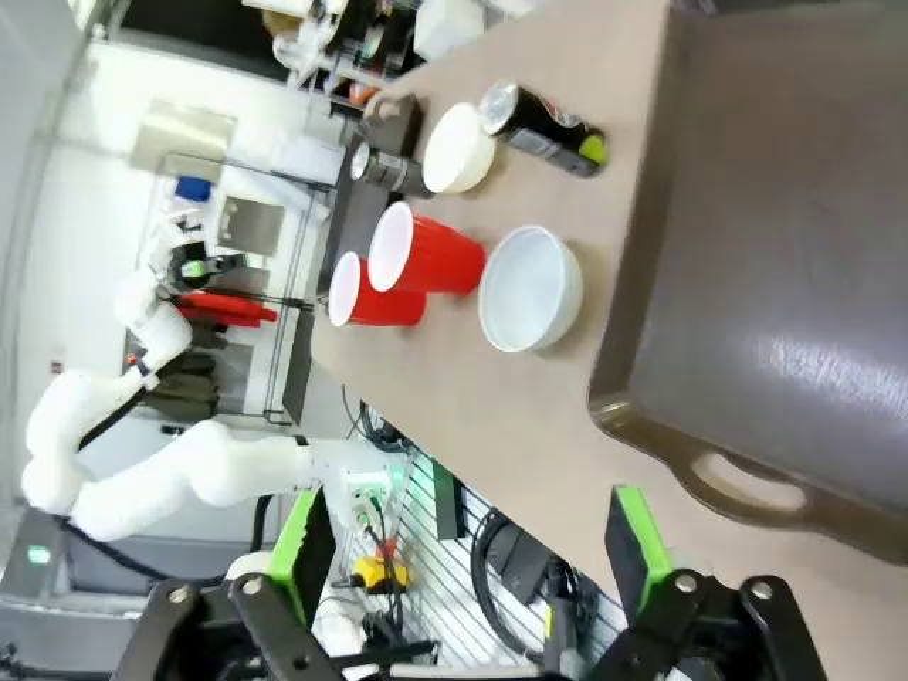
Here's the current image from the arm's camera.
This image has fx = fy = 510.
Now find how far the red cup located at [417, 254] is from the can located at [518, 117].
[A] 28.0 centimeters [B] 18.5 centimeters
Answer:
B
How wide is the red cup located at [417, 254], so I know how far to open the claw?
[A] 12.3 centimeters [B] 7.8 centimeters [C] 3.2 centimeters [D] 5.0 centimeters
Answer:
B
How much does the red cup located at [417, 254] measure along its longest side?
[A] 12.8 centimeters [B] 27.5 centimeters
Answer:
A
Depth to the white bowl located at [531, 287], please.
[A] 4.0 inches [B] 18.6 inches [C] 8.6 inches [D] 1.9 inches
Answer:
B
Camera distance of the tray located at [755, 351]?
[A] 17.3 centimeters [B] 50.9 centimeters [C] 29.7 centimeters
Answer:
C
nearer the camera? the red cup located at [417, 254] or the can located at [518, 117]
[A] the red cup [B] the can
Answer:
B
